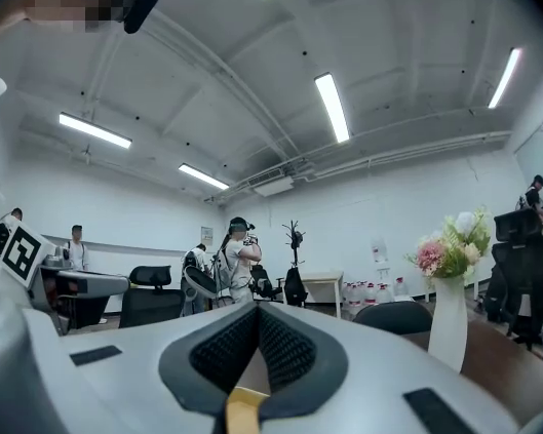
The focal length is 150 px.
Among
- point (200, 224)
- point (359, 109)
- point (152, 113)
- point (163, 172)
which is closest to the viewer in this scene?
point (152, 113)

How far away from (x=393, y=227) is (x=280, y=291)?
259.1 cm

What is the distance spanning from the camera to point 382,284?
2.09 metres

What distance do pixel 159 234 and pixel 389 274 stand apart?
188.52 inches

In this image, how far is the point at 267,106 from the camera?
2.35 m

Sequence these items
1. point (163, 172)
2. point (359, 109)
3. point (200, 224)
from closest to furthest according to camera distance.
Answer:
1. point (359, 109)
2. point (163, 172)
3. point (200, 224)

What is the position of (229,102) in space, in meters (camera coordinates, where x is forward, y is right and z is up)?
(1.970, -0.597, 1.713)

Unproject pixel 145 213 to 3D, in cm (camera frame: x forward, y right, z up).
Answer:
(286.0, -281.3, 10.2)

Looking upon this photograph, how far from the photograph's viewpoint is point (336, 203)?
3274 mm

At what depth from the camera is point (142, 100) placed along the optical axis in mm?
1602

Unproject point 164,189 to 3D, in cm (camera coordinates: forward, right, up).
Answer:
(338.0, -266.3, 72.8)

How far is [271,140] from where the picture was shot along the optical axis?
2799 mm

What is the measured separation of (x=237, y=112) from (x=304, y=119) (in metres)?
1.26

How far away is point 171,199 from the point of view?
3.50 m

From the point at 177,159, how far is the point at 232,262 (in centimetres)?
268.2

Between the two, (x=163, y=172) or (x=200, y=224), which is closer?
(x=163, y=172)

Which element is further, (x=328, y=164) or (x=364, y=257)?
(x=328, y=164)

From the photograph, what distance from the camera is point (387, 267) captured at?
7.867 feet

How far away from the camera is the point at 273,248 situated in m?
3.80

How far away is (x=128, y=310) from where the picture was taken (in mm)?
725

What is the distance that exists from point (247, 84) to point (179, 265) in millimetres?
3960

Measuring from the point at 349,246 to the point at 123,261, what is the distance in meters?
4.57

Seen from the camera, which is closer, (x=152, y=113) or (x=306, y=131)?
(x=152, y=113)
